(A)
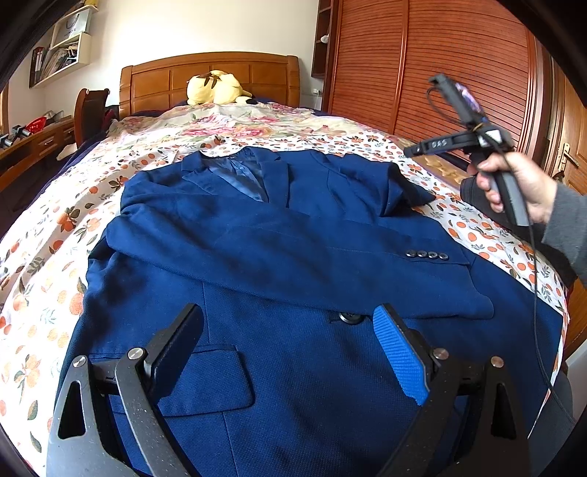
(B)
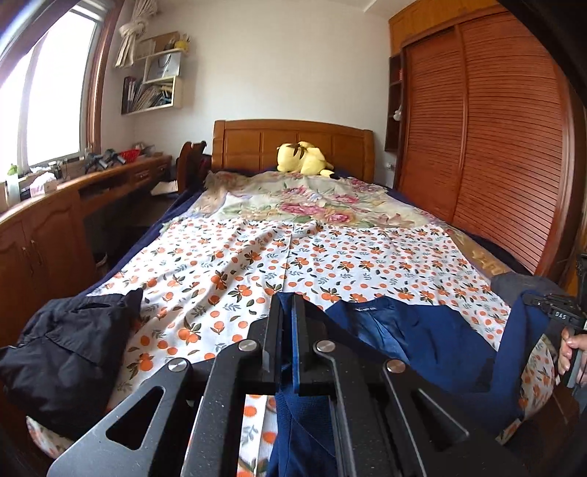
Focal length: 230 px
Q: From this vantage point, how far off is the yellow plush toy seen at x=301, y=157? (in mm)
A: 1608 mm.
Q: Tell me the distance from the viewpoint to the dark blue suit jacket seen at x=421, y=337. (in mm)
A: 364 mm.
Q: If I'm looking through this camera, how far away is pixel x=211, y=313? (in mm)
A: 425 mm.
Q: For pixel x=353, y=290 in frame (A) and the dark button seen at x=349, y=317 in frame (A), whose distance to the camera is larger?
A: Pixel x=353, y=290 in frame (A).
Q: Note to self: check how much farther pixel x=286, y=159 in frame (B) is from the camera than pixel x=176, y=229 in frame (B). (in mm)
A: 805 mm.
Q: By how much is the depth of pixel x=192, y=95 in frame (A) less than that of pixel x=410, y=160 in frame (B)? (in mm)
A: 340 mm.
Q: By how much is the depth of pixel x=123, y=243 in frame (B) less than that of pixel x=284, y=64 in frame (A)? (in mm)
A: 298 mm.
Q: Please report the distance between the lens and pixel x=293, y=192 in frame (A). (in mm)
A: 355 mm.
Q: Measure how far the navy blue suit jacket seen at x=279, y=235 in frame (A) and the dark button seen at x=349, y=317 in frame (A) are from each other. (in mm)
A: 124 mm.
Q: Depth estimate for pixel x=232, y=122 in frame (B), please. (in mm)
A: 1648 mm.
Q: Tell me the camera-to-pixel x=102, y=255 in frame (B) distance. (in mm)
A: 1006 mm.
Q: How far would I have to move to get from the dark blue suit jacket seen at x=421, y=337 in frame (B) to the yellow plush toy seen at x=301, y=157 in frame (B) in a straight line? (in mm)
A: 1519 mm.
